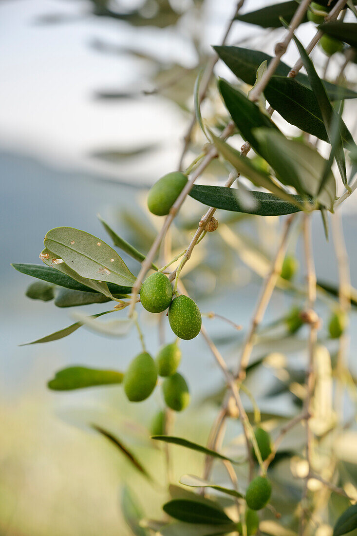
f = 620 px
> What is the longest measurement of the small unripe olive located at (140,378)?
About 0.023 m.
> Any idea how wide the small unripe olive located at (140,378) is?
About 0.015 m.
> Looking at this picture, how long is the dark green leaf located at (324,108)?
About 0.059 m.
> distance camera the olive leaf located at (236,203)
About 0.242 m.
